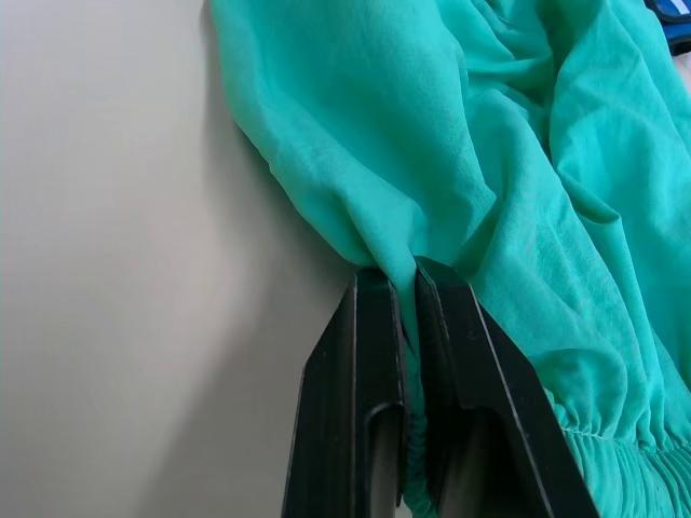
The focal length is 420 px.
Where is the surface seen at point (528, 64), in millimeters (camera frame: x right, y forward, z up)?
(66, 151, 69)

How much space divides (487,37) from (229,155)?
106 millimetres

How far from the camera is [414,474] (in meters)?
0.07

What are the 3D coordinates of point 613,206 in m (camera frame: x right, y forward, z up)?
(0.089, 0.139, 0.016)

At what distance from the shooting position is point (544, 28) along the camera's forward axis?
0.16 meters

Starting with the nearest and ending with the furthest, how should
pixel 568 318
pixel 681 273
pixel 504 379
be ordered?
1. pixel 504 379
2. pixel 568 318
3. pixel 681 273

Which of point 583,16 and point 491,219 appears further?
point 583,16

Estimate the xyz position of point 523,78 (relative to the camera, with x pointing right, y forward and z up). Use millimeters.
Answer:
(64, 151, 64)

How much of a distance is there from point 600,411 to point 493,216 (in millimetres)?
51

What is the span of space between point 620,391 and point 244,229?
0.10 m

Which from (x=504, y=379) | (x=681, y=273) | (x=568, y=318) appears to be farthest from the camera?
(x=681, y=273)

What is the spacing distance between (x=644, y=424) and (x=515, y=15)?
0.506 feet

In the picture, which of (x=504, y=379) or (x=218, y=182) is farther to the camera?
(x=218, y=182)

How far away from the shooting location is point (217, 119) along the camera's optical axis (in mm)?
108

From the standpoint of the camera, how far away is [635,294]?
12.2 cm

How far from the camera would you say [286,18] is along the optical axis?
10.7cm

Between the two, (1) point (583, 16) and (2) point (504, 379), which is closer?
(2) point (504, 379)

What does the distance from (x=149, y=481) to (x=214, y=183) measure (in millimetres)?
64

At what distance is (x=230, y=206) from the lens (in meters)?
0.10

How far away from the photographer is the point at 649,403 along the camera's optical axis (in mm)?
108

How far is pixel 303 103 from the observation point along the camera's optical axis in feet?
0.35

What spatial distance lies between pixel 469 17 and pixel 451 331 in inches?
5.22

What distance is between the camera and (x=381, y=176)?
0.10 metres
